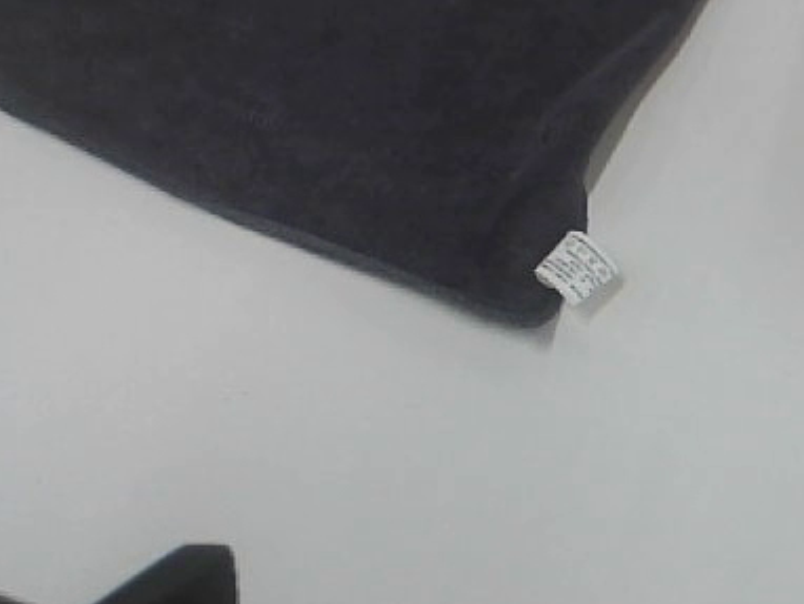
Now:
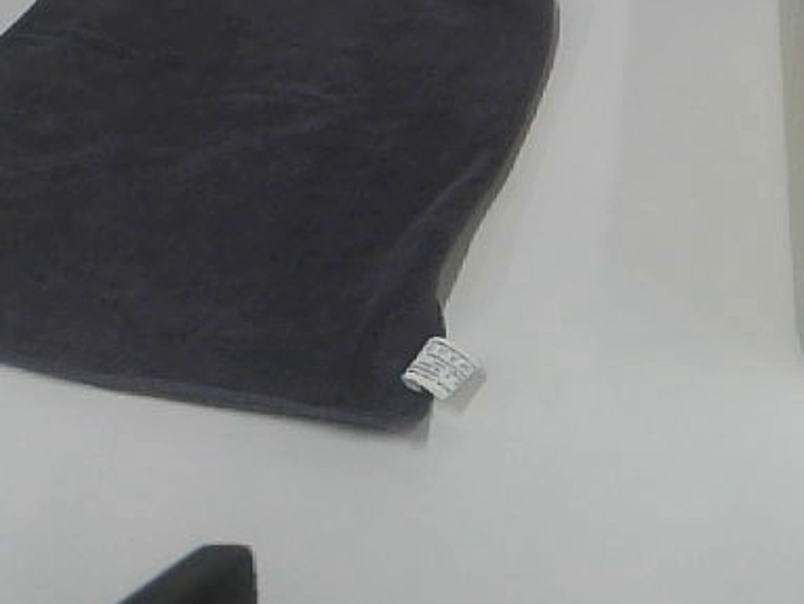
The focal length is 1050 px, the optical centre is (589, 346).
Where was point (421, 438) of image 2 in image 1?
[545, 341]
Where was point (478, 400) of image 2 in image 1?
[611, 309]
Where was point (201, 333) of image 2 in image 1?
[333, 178]
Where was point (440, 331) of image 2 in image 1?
[582, 224]
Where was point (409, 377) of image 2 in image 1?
[541, 273]
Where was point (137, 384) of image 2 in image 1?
[263, 224]
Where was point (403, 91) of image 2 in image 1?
out of view
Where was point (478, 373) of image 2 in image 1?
[616, 280]
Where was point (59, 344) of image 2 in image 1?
[189, 164]
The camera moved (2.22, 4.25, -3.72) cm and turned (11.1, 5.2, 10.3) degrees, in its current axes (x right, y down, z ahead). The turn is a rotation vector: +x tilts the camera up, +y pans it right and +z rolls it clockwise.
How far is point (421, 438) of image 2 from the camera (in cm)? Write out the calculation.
Same point in image 1: (545, 341)
Lens distortion: small
With the camera's turn undone = (545, 341) rotated by (-11.1, -5.2, -10.3) degrees = (466, 564)
Disparity in y = 564 - 438 = 126 px
Pixels from centre = 564 - 346 = 218 px
Depth = (focal length * move down - pixels from centre * move ahead) / disparity = (1050 * 4.25 - 218 * (-3.72)) / 126 = (4462.5 - (-810.96)) / 126 = 5273.46 / 126 = 41.9 cm
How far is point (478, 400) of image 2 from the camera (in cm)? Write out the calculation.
Same point in image 1: (611, 309)
Lens distortion: small
With the camera's turn undone = (611, 309) rotated by (-11.1, -5.2, -10.3) degrees = (527, 518)
Disparity in y = 518 - 400 = 118 px
Pixels from centre = 518 - 346 = 172 px
Depth = (focal length * move down - pixels from centre * move ahead) / disparity = (1050 * 4.25 - 172 * (-3.72)) / 118 = (4462.5 - (-639.84)) / 118 = 5102.34 / 118 = 43.2 cm
